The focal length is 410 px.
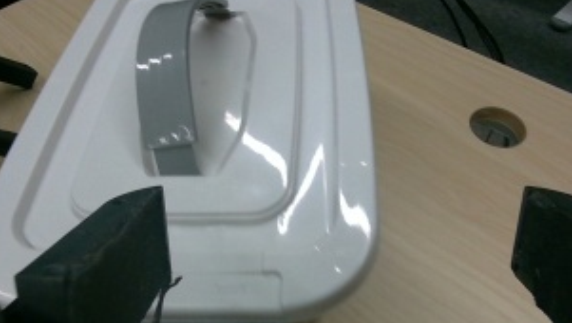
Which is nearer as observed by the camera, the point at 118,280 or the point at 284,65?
the point at 118,280

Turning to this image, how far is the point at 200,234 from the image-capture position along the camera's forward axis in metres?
0.167

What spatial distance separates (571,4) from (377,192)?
1.760m

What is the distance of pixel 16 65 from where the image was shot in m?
0.409

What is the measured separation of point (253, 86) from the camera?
21.8 centimetres

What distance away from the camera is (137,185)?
182 millimetres

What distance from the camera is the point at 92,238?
0.070 m

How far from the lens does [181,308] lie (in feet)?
0.486

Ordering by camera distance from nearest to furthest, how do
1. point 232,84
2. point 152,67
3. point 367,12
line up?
point 152,67 < point 232,84 < point 367,12

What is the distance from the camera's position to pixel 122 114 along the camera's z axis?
0.683 ft

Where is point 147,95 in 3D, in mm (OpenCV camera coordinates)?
(-59, -28, 179)

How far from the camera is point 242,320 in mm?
149

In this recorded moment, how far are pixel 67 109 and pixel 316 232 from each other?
0.475 ft

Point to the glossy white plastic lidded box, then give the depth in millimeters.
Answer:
(217, 139), 196 millimeters

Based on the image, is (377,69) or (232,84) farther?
(377,69)

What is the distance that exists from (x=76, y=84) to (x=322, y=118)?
0.133 m

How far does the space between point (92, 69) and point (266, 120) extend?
110 millimetres

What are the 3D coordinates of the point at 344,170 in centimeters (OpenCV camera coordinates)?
(2.6, 0.4, 17.8)
